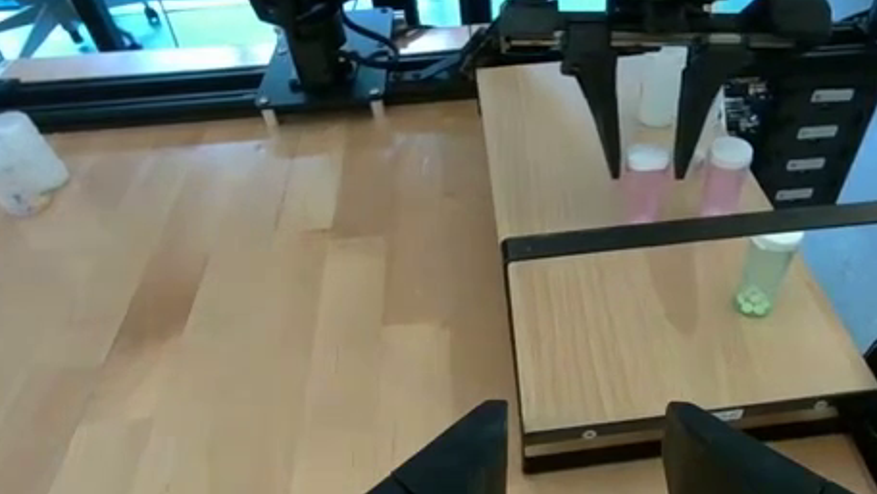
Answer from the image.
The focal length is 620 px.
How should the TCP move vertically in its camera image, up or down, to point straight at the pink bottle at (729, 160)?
Up.

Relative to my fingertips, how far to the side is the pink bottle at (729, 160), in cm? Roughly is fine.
Right: 11 centimeters.

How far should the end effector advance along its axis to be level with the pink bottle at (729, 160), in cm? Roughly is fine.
30 centimeters.

